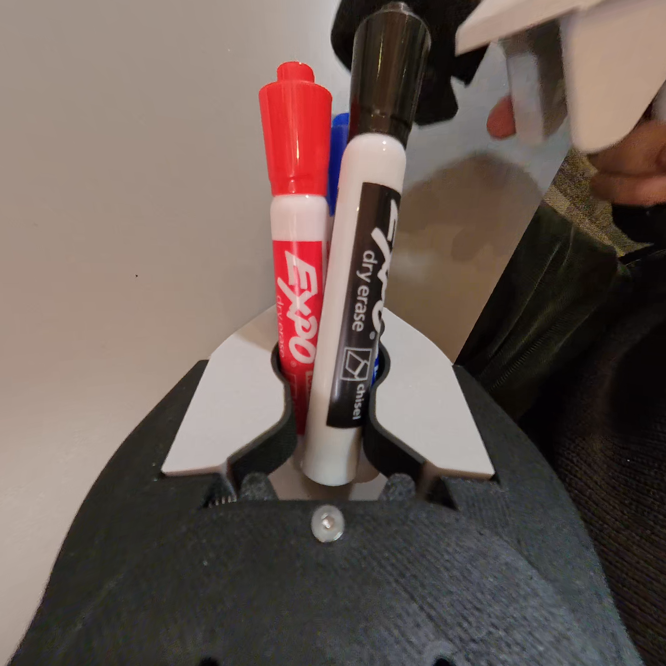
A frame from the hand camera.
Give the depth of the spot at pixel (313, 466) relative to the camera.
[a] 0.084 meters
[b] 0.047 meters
a

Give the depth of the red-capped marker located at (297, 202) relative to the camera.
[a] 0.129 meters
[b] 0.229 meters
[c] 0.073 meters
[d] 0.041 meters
c

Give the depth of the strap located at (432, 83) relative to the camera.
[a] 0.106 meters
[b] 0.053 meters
a

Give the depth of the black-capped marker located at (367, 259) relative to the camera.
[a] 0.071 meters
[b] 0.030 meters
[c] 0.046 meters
a

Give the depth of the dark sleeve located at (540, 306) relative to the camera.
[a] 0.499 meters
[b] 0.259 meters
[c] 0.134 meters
b

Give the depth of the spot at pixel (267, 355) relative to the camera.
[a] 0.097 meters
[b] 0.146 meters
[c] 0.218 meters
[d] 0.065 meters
a

